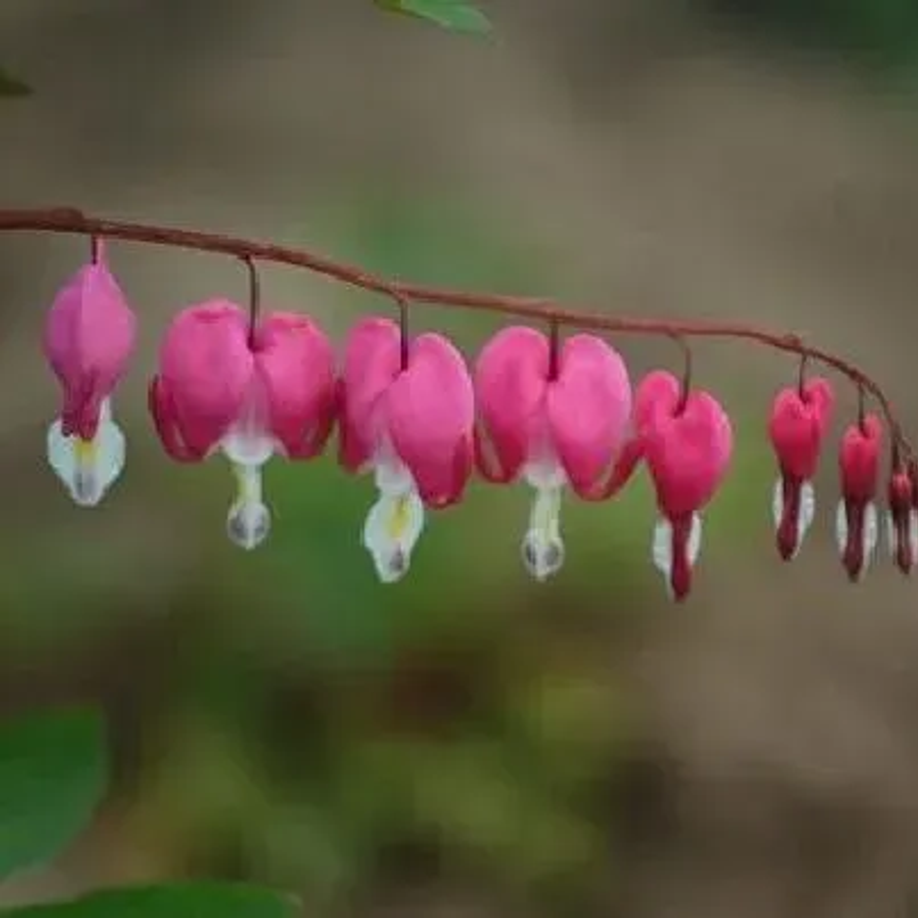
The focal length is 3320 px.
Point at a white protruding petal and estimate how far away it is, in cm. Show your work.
Location: (87, 459)
Opposite edges: (74, 500), (108, 399)
Apparent size = √((108 − 74)² + (500 − 399)²) = 107 px
Actual size ≈ 1.3 cm
Depth = focal length × actual size / apparent size = 3320 × 1.3 / 107 = 40.3 cm
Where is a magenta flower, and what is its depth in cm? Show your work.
Location: (404, 433)
Opposite edges: (397, 324), (404, 575)
Apparent size = √((404 − 397)² + (575 − 324)²) = 251 px
Actual size ≈ 3.1 cm
Depth = focal length × actual size / apparent size = 3320 × 3.1 / 251 = 41.0 cm
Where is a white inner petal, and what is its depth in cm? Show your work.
Location: (392, 527)
Opposite edges: (388, 582), (392, 470)
Apparent size = √((392 − 388)² + (582 − 470)²) = 112 px
Actual size ≈ 1.4 cm
Depth = focal length × actual size / apparent size = 3320 × 1.4 / 112 = 41.5 cm
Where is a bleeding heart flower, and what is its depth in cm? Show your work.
Location: (87, 379)
Opposite edges: (85, 504), (96, 242)
Apparent size = √((96 − 85)² + (504 − 242)²) = 262 px
Actual size ≈ 3.2 cm
Depth = focal length × actual size / apparent size = 3320 × 3.2 / 262 = 40.5 cm
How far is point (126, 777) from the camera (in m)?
0.509
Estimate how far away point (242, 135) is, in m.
0.514
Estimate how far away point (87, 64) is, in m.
0.511
